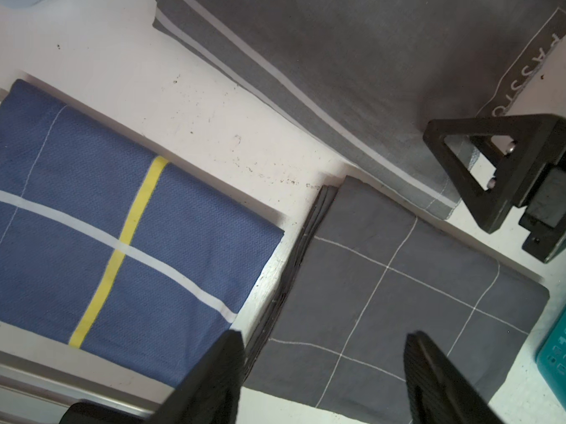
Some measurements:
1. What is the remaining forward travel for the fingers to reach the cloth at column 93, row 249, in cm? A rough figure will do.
11
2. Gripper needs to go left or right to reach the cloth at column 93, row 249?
left
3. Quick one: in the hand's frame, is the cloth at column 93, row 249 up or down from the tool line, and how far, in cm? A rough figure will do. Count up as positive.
-5
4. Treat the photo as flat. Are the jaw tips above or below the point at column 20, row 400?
above
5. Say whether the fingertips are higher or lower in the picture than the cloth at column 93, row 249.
lower
